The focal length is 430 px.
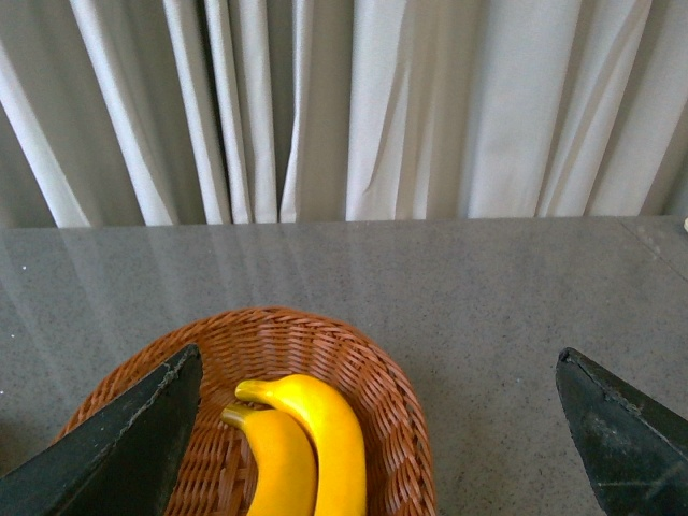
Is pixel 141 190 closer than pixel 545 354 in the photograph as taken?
No

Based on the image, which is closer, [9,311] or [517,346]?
[517,346]

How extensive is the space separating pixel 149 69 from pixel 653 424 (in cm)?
64.6

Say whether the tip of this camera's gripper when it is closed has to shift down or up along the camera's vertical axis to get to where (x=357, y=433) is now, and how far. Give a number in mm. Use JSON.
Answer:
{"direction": "down", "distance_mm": 95}

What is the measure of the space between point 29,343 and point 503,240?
0.594 meters

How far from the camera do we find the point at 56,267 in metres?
0.566

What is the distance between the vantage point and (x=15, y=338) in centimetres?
45.4

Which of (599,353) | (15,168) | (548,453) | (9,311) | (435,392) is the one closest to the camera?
(548,453)

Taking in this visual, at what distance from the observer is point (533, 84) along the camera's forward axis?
525 millimetres

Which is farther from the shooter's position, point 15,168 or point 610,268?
point 15,168

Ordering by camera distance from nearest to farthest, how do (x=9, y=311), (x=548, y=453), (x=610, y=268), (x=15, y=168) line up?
(x=548, y=453)
(x=9, y=311)
(x=610, y=268)
(x=15, y=168)

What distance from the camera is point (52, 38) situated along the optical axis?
544mm

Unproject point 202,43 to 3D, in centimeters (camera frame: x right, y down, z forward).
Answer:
(-17.6, -27.4, 53.0)

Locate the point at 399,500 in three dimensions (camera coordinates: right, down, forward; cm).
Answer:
(3.3, 14.0, 25.1)

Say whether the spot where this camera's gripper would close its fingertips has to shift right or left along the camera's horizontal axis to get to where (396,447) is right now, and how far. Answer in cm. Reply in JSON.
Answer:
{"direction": "right", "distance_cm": 2.6}

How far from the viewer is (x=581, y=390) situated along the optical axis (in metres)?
0.090

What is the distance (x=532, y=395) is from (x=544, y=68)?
15.09 inches

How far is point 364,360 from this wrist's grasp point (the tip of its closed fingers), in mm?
240

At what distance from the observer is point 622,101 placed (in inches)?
21.81

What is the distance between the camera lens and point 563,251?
581mm

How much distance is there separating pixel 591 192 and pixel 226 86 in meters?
0.541

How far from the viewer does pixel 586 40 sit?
50.2 cm

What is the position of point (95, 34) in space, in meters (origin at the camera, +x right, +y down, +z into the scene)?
(-0.295, -0.271, 0.503)

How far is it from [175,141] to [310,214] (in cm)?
22.1

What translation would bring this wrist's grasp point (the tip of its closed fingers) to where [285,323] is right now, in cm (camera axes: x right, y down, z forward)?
(-5.9, 2.9, 27.1)

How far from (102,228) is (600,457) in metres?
0.716

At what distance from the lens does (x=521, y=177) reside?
0.606 meters
